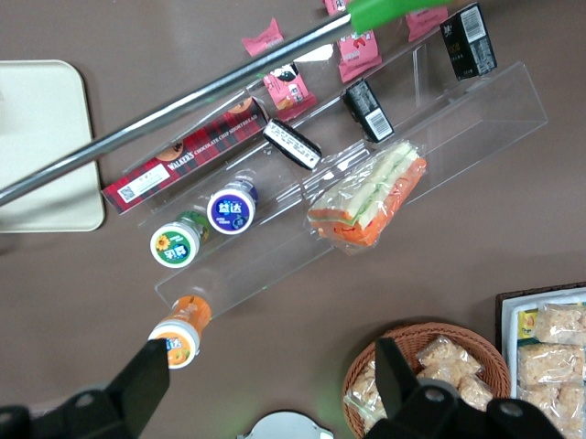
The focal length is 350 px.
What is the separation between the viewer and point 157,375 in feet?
0.420

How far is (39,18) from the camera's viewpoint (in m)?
0.512

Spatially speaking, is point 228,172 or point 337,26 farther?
point 228,172

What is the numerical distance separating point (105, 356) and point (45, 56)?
52.2 cm

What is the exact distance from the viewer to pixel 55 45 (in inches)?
20.51

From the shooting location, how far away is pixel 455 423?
8.9cm

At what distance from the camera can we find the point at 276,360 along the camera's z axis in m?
0.663

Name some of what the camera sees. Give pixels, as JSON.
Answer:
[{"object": "acrylic shelf", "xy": [494, 110]}]

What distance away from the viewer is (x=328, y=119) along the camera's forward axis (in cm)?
54.5

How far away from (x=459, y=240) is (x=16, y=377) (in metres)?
0.863

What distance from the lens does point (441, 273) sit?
0.616 metres

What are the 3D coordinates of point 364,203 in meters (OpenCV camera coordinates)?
(0.064, -0.016, 0.336)

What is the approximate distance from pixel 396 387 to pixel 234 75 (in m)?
0.272

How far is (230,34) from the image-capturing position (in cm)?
51.8

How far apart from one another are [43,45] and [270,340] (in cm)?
60.0

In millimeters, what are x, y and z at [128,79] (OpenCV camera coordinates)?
(-257, -216, 534)

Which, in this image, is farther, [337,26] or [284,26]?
[284,26]

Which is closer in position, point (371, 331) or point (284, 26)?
point (284, 26)
